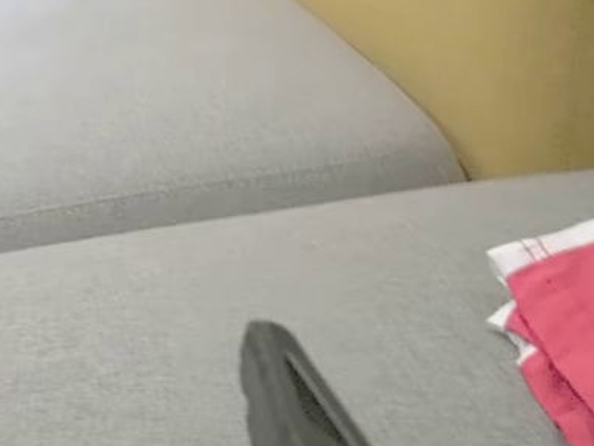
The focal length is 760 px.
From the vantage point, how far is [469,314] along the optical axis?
0.328 metres

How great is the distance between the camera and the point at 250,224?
42.7 cm

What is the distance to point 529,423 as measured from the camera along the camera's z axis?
270 millimetres

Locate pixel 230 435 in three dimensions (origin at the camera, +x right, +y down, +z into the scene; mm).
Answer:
(-21, 72, 257)

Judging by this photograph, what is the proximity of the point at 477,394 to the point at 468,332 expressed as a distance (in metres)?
0.037

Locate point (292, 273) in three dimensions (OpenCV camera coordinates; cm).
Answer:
(-0.3, 2.4, 36.3)

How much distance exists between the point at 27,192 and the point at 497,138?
35.4 cm

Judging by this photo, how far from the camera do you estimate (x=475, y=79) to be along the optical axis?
65.0 cm

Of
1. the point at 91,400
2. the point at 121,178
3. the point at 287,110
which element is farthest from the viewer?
the point at 287,110

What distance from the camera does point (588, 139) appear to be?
1.920 ft

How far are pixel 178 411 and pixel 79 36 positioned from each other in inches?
27.66

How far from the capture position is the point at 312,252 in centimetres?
38.3

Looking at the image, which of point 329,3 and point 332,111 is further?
point 329,3

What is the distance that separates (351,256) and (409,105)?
0.323 m

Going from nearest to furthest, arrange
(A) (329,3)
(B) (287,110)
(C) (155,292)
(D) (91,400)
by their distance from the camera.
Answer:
1. (D) (91,400)
2. (C) (155,292)
3. (B) (287,110)
4. (A) (329,3)

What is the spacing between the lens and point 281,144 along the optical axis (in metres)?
0.603

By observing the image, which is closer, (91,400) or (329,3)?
(91,400)

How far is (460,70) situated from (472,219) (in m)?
0.287

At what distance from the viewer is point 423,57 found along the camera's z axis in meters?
0.736

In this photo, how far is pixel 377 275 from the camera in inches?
14.11

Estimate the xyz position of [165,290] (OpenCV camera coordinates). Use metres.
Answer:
(-0.059, 0.031, 0.349)

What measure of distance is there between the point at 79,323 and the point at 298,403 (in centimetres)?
24.9

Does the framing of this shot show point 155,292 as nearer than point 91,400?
No
